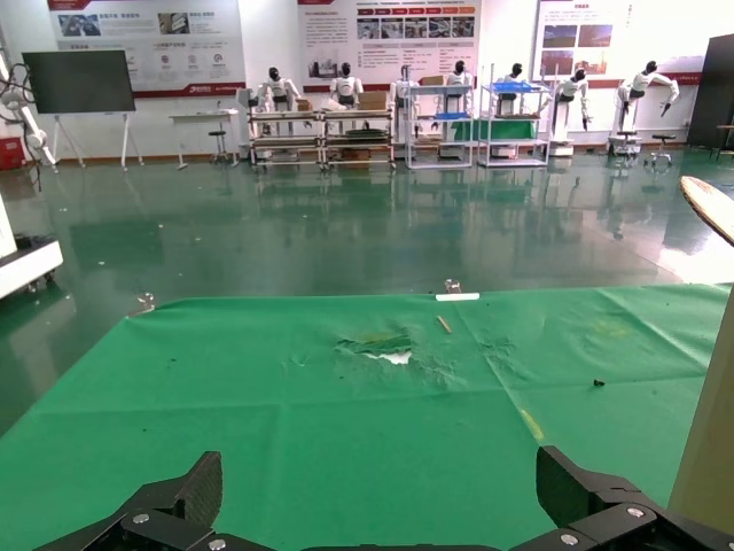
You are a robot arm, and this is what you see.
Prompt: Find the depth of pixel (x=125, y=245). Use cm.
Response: 304

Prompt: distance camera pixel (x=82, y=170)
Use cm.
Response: 543

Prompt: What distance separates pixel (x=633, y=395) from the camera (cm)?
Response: 51

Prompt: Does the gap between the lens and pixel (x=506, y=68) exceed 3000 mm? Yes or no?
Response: Yes.

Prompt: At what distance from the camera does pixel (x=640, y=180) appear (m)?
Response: 4.53

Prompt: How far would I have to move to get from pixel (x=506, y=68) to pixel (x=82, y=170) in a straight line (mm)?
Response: 5295

